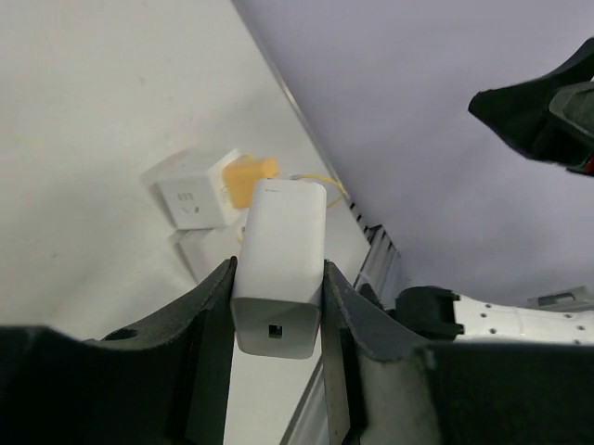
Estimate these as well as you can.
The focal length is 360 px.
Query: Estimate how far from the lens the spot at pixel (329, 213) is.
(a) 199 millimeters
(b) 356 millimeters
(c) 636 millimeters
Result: (c)
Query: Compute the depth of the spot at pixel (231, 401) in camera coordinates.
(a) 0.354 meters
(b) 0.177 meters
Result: (a)
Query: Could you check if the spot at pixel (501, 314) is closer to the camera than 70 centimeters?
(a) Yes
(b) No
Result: (a)
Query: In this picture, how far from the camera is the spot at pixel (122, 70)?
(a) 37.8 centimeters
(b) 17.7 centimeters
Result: (a)
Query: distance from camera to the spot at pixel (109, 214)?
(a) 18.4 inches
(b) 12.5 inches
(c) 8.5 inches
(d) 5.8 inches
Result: (b)
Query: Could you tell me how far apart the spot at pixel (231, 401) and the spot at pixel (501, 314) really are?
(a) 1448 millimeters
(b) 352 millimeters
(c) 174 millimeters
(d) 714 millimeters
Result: (b)
